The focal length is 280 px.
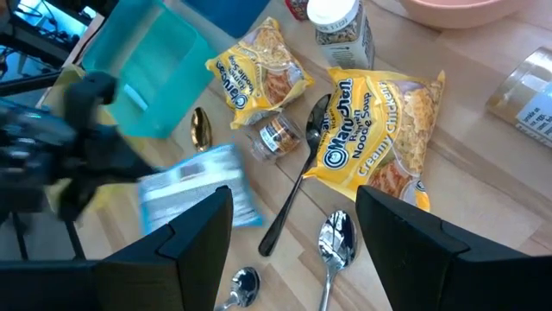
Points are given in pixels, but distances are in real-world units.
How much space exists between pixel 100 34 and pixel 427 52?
56.6 cm

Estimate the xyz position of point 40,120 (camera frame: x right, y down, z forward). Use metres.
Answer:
(-0.231, -0.033, 0.274)

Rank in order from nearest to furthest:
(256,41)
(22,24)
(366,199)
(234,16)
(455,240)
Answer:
(455,240)
(366,199)
(256,41)
(234,16)
(22,24)

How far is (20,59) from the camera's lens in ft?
6.869

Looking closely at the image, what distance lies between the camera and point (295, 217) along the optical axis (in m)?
0.330

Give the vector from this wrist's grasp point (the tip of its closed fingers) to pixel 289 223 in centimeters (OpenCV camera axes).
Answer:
(0.7, 6.2, 22.2)

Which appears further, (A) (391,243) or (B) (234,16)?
(B) (234,16)

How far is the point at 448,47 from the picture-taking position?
293 millimetres

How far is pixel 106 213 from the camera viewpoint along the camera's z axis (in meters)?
0.496

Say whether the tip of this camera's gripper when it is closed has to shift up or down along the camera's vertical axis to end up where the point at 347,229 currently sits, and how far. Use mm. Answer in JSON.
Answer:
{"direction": "down", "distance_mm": 55}

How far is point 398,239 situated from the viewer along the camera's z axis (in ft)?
0.257

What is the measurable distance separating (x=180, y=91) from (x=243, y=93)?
11.7cm

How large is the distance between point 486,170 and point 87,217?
2.014 ft

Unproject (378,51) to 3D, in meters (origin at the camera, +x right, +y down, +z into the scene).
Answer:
(0.122, -0.121, 0.328)

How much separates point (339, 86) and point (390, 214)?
0.699ft

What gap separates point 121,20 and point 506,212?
669mm

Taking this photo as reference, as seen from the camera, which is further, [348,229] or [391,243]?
[348,229]

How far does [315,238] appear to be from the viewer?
1.029 feet

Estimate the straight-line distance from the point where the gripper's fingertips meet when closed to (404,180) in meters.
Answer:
0.176

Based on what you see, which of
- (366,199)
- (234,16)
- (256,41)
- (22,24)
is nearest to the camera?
(366,199)

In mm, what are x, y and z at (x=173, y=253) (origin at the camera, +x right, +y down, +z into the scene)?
(-22, 21, 60)

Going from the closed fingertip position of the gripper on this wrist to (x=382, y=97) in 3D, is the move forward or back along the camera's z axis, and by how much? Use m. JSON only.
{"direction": "forward", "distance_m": 0.146}

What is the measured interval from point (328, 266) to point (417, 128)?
0.537 ft

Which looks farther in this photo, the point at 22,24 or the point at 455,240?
the point at 22,24

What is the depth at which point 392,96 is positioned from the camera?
0.835 ft

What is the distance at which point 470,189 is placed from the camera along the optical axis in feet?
0.841

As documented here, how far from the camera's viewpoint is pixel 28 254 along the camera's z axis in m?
2.195
